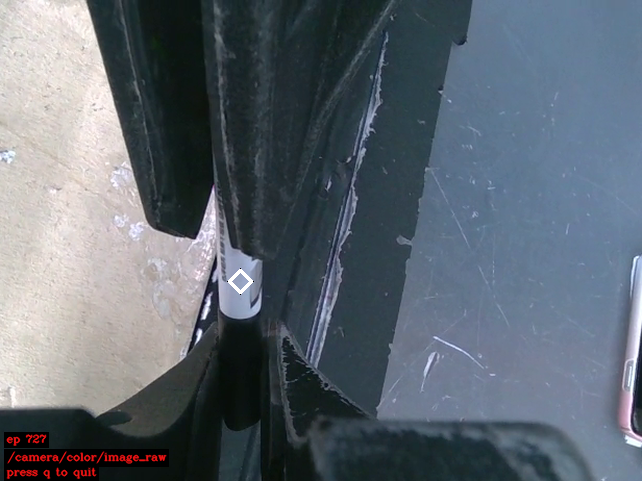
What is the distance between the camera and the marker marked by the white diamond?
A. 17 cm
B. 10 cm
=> B
